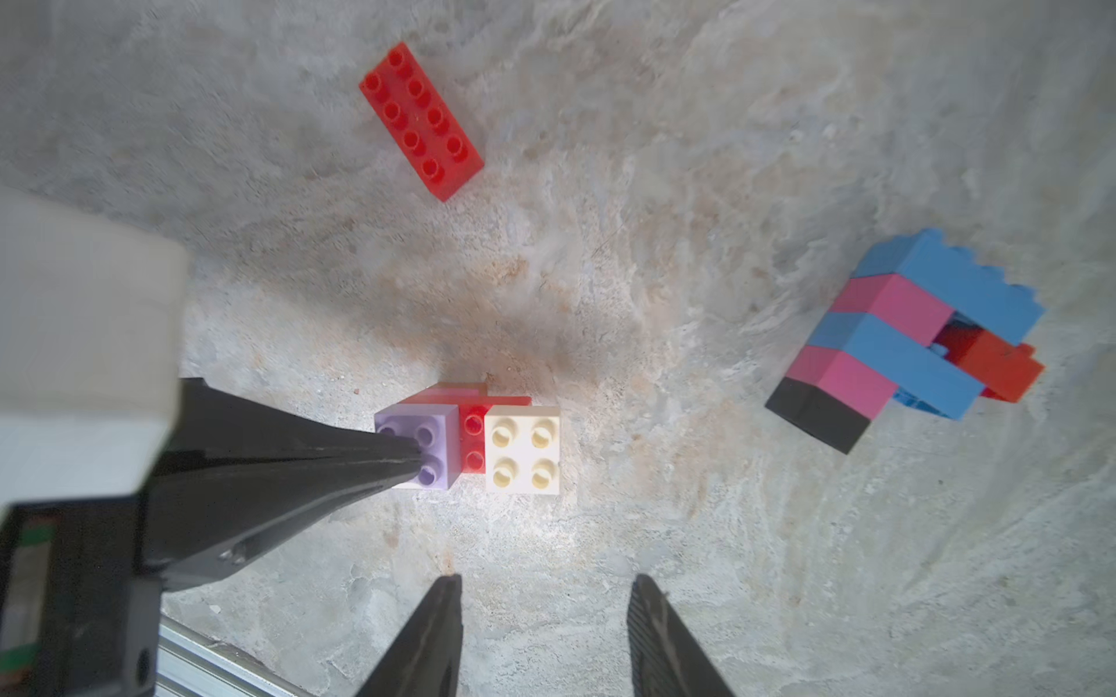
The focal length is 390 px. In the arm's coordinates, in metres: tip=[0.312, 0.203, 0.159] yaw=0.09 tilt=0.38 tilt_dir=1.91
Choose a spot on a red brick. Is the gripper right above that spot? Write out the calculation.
Red brick: at (422, 119)
Where the gripper would land: (559, 481)
Offset right in the picture: about -0.077 m
Offset up in the picture: about 0.161 m
Picture right, in the arm's axes = (cos(yaw), sin(yaw)) = (cos(0.09), sin(0.09)) = (0.996, 0.090)
Picture up, in the arm's axes = (-sin(yaw), cos(yaw)) = (-0.090, 0.996)
Move = offset right * picture right + offset up * picture up = -0.077 * (0.996, 0.090) + 0.161 * (-0.090, 0.996) = (-0.091, 0.153) m
Goal = tip + move = (0.312, 0.203) + (-0.091, 0.153) = (0.221, 0.356) m
Distance to move = sqrt((-0.091)^2 + 0.153^2) = 0.178 m
Lined up (within 0.02 m)? 0.178 >= 0.02, so no
